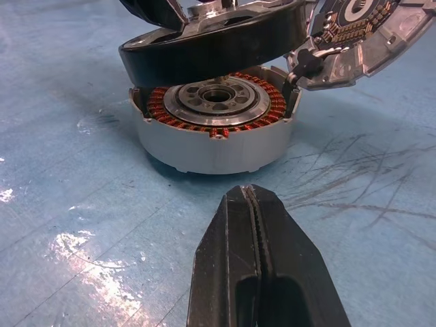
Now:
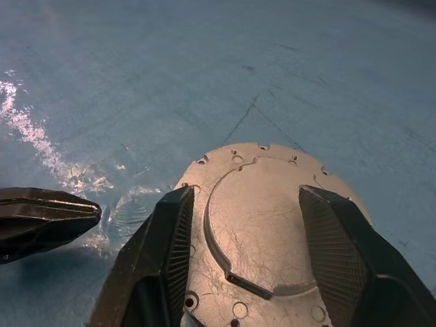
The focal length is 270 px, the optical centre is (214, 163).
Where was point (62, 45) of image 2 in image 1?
[28, 33]
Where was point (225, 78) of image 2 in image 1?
hidden
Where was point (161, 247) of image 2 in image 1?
on the gripper
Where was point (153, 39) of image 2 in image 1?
[114, 26]
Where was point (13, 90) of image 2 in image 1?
out of view
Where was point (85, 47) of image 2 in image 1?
[51, 33]
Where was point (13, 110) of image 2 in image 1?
out of view
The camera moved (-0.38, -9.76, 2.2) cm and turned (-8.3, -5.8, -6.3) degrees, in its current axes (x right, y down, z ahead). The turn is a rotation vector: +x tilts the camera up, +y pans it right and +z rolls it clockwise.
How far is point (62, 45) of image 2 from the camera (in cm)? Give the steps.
In image 1: (28, 33)
Lens distortion: small
Corrected for the turn = (28, 33) rotated by (8.3, 5.8, 6.3) degrees = (69, -28)
Parallax in y = -28 - 45 = -73 px
Pixels from centre = -28 - 163 = -191 px
Depth = (focal length · move down - pixels from centre · move ahead) / parallax = (270 · (-9.76) - (-191) · 2.2) / (-73) = (-2635.2 - (-420.2)) / (-73) = -2215 / (-73) = 30.3 cm
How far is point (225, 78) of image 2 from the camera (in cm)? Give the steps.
In image 1: hidden, so can't triangulate
Estimated depth ≈ 26.2 cm
